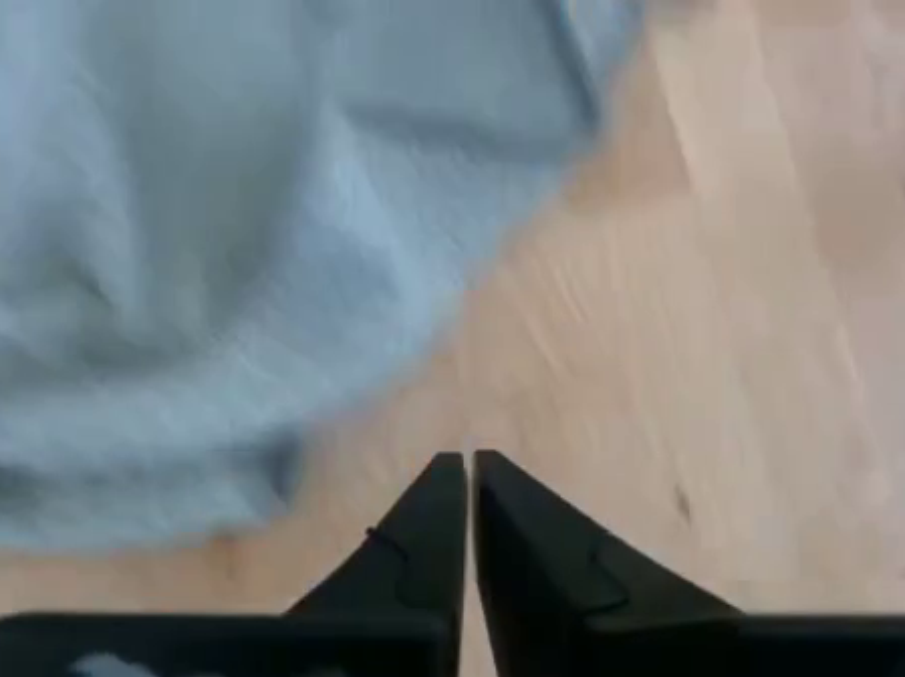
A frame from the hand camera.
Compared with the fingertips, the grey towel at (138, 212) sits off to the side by 0.074 m to the left.
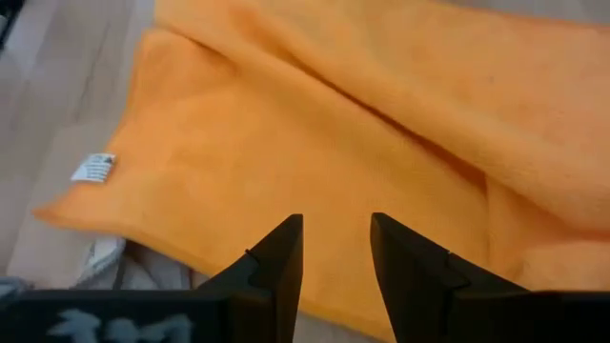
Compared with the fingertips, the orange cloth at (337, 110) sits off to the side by 0.008 m to the right.
